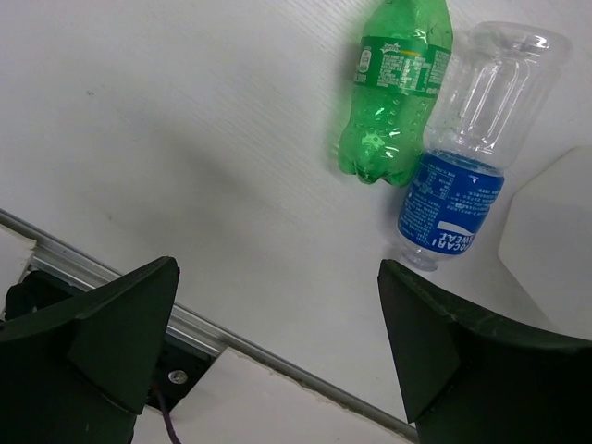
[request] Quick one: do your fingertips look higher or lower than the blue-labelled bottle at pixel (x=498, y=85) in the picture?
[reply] Lower.
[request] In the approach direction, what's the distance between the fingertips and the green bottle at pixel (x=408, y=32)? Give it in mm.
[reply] Roughly 158 mm.
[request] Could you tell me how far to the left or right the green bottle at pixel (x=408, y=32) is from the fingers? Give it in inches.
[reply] Right by 3.1 in.
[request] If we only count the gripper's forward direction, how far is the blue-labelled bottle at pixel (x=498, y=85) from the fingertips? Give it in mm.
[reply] Roughly 192 mm.
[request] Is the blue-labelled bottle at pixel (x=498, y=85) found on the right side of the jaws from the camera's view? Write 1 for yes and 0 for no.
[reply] 1
